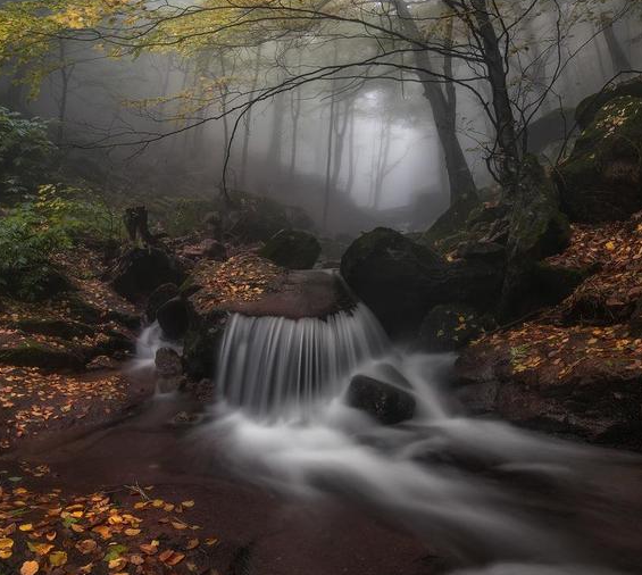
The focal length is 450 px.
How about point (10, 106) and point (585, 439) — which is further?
point (10, 106)

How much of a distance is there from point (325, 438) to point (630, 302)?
4375 millimetres

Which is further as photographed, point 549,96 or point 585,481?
point 549,96

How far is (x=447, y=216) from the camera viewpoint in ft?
43.9

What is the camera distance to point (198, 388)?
25.2ft

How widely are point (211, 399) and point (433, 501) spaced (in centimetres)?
422

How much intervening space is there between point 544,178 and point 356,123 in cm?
6683

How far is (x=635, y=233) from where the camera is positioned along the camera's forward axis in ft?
22.0

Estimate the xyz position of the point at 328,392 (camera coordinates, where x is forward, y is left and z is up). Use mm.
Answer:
(7677, -137, -1829)

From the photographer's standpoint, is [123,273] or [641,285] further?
[123,273]

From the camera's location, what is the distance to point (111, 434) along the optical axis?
5735 millimetres

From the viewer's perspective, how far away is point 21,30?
6572 mm

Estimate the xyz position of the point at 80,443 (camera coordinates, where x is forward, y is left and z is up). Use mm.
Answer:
(5325, 2920, -1896)

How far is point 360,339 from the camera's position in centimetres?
845

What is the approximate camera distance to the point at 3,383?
6002 millimetres

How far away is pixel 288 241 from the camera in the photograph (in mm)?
11492

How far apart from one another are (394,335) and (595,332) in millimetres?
4097

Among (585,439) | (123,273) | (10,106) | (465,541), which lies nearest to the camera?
(465,541)

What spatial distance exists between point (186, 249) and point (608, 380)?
35.6ft

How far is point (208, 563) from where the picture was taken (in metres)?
3.01

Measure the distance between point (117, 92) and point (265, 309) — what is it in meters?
29.4

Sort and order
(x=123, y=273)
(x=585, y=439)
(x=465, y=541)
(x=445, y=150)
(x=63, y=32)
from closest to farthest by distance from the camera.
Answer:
1. (x=465, y=541)
2. (x=585, y=439)
3. (x=63, y=32)
4. (x=123, y=273)
5. (x=445, y=150)

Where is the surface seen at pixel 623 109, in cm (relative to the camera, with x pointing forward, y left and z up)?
(802, -534, 313)
